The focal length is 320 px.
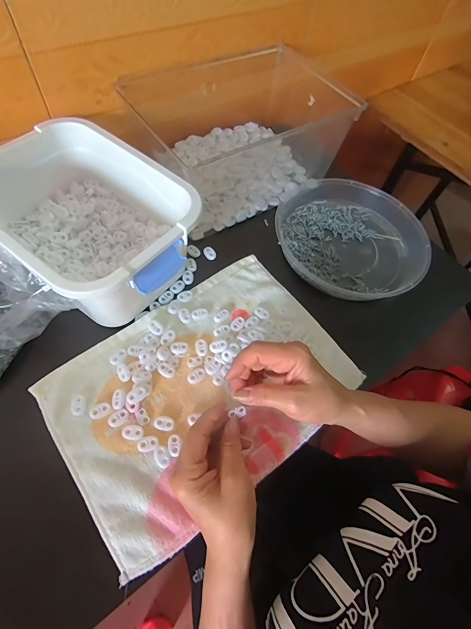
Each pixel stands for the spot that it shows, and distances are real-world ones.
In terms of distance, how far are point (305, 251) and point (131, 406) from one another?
332 millimetres

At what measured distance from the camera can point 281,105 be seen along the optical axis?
67.7 cm

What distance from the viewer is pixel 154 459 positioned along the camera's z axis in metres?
0.338

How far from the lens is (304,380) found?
1.011ft

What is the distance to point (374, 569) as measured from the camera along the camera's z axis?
0.846 feet

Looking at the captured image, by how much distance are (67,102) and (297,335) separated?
430 millimetres

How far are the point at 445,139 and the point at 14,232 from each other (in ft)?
2.959

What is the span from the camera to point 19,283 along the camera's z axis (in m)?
0.369

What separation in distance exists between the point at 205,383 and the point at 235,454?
0.105 metres

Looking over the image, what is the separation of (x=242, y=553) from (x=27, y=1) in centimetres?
57.5

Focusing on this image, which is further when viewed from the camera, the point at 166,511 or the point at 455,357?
the point at 455,357

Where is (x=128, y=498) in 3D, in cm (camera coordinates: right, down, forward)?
(-10.6, 18.1, 31.8)

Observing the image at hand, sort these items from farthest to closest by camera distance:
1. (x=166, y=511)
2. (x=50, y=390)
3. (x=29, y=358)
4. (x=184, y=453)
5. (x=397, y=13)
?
(x=397, y=13) > (x=29, y=358) > (x=50, y=390) > (x=166, y=511) > (x=184, y=453)

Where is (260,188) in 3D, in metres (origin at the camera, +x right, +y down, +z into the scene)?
(0.043, -0.213, 0.548)

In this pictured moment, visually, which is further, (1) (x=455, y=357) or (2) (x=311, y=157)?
(1) (x=455, y=357)

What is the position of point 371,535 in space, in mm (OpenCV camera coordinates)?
(120, 194, 284)

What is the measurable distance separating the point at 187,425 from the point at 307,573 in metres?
0.175

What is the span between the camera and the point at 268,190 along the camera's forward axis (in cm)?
55.2

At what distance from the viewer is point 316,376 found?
12.02 inches

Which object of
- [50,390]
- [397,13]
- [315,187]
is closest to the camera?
[50,390]

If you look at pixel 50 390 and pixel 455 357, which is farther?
pixel 455 357

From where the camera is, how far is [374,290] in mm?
475

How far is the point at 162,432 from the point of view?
1.150ft
